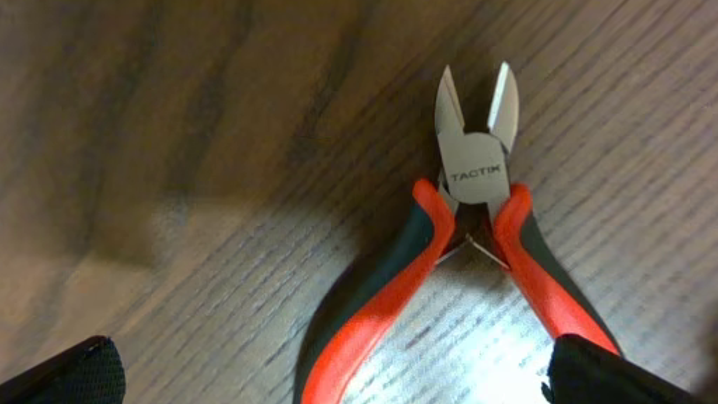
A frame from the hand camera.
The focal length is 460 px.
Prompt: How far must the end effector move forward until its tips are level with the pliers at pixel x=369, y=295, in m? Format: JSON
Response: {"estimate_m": 0.014}

